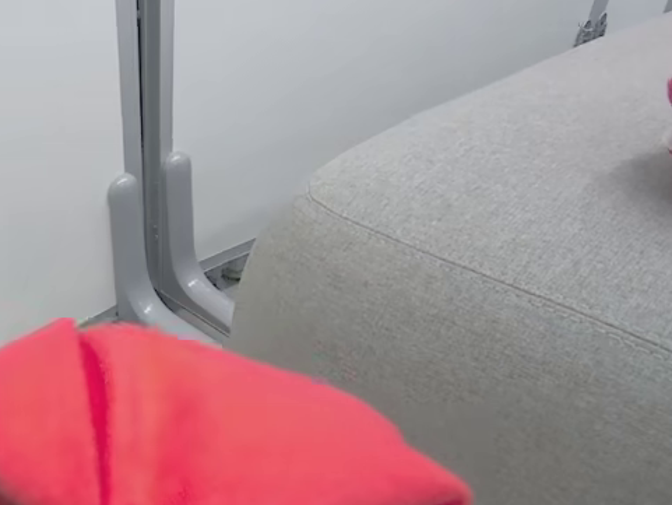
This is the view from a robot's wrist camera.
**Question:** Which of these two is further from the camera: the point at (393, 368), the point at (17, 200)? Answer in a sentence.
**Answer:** Of the two, the point at (393, 368) and the point at (17, 200), the farther is the point at (17, 200).

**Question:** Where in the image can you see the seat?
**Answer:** (637, 311)

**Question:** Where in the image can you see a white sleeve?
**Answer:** No white sleeve in view, so I can't say.

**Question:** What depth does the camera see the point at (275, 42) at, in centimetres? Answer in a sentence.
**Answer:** The image puts the point at (275, 42) at a depth of 84.5 centimeters.

